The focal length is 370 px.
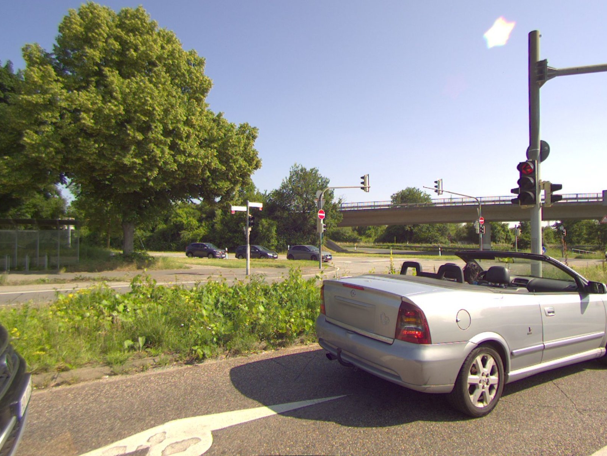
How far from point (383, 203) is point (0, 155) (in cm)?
4662

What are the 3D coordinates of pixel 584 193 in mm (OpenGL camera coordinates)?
(38568, 4556, -51483)

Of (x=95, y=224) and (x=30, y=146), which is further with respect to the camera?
(x=95, y=224)

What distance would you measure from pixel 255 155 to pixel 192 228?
35.8m

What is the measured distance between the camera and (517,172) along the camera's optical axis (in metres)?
9.87

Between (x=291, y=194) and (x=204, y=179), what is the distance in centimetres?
2946

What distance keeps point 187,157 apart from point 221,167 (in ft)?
7.73

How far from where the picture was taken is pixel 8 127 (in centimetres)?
1971

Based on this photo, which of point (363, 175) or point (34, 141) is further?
point (363, 175)

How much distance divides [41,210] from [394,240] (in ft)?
205

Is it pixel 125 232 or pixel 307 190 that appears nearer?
pixel 125 232

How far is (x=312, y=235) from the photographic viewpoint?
5183cm

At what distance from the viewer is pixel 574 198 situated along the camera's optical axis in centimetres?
5111

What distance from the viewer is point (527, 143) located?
9986 mm

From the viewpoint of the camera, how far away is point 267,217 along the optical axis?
49472mm

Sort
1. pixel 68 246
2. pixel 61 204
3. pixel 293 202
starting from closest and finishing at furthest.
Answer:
pixel 68 246 → pixel 61 204 → pixel 293 202

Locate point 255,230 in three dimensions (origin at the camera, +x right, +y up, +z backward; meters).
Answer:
(-6.45, -0.27, -50.06)

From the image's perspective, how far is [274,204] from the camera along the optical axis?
53176mm

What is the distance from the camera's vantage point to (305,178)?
49.6 m

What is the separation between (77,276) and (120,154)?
18.3ft

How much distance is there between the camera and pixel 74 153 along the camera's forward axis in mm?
17821

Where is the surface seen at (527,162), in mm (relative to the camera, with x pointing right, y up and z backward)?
(5828, 1640, -9770)

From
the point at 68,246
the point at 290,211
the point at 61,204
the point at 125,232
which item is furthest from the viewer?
the point at 290,211
